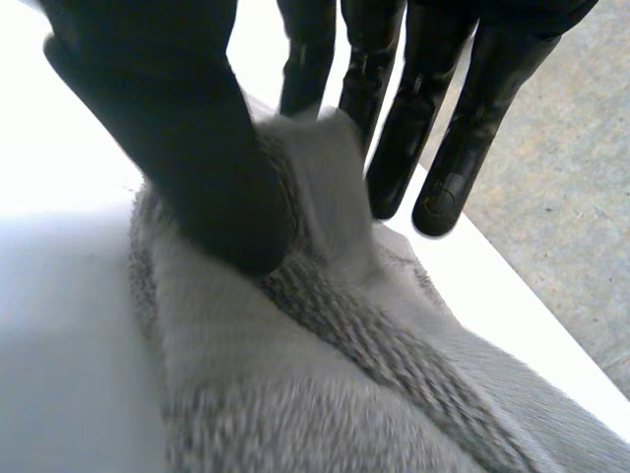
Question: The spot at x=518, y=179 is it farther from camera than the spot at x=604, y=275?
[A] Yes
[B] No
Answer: [A]

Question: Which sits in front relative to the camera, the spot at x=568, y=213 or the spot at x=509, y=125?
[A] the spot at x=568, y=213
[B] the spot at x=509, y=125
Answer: [A]

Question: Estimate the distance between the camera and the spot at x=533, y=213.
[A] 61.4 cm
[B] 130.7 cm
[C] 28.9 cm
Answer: [A]

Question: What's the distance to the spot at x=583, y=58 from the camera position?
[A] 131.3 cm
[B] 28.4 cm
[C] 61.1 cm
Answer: [C]

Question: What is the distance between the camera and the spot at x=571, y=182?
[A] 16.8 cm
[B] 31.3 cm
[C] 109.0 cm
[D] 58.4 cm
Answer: [D]

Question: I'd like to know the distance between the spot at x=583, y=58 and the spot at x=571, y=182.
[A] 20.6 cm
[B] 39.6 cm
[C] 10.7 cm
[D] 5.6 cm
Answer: [A]

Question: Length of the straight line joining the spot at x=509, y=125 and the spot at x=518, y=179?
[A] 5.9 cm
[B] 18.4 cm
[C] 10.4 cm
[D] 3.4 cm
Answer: [C]

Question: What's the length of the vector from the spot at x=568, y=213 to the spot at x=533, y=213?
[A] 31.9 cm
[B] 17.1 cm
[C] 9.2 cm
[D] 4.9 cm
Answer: [D]

